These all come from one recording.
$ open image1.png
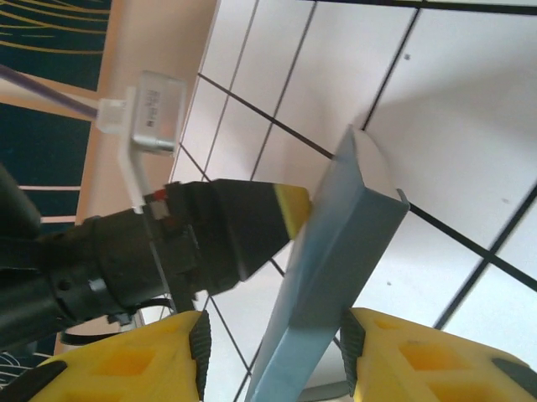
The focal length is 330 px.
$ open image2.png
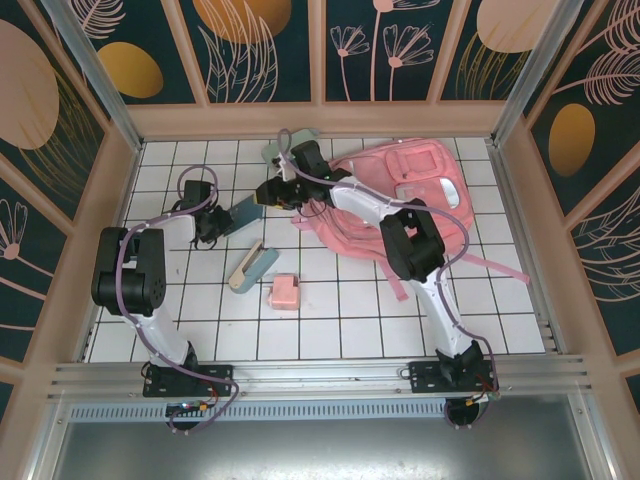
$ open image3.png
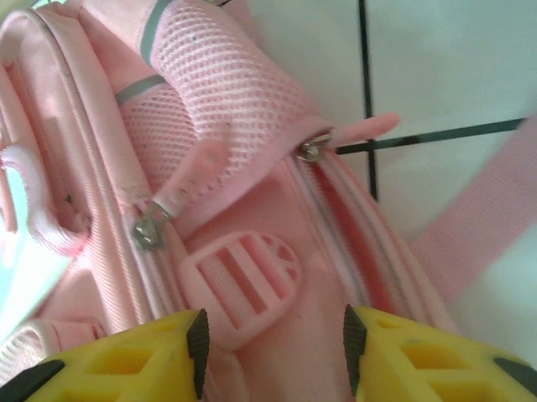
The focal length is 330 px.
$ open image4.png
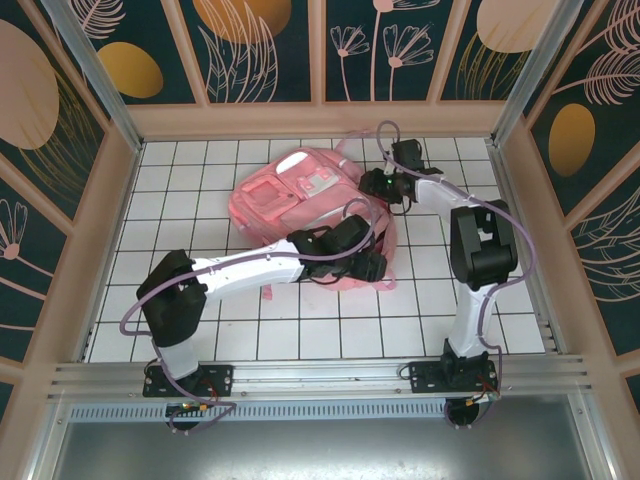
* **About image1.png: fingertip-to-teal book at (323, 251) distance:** 26 mm.
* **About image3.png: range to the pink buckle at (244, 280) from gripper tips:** 19 mm.
